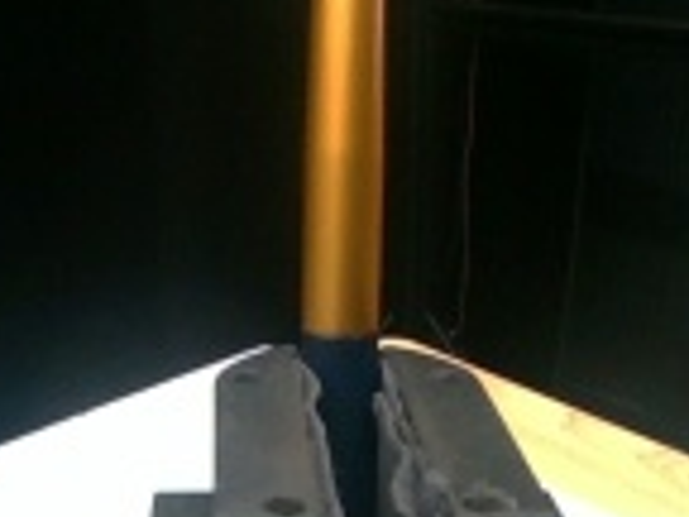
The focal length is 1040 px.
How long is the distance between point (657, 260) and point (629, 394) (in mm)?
240

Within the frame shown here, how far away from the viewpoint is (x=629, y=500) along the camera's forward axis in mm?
500

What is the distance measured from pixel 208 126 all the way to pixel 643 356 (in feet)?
2.741

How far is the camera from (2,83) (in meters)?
1.114

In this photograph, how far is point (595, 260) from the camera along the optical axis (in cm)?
173.9

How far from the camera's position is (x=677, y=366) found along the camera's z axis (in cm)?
170.6

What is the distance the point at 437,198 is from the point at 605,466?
1073 millimetres

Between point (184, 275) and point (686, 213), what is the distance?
0.777m

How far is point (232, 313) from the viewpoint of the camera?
1.441 meters

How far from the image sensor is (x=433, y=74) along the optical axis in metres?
1.517

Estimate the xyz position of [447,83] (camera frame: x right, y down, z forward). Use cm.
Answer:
(14.3, -24.5, 153.7)

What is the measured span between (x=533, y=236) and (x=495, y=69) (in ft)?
0.979

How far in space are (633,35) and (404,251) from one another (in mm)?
469

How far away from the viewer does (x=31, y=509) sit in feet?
1.499

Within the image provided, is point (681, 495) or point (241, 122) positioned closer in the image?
point (681, 495)

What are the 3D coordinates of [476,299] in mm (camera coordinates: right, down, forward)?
(207, 68, 1691)

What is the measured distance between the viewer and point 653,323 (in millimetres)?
1711

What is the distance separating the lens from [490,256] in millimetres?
1683

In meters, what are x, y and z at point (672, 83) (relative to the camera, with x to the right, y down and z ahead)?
(0.473, -0.249, 1.600)
